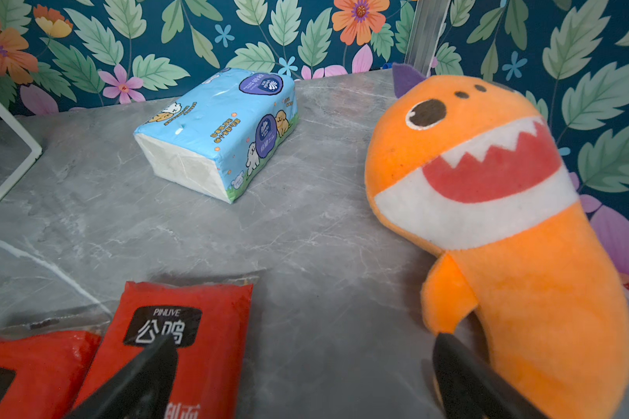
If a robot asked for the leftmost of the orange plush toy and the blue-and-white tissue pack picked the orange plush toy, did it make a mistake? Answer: Yes
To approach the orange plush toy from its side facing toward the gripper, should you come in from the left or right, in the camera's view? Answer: Left
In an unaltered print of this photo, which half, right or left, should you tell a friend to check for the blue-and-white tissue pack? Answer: Left
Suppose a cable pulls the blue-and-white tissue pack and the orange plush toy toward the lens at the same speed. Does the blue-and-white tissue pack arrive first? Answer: No
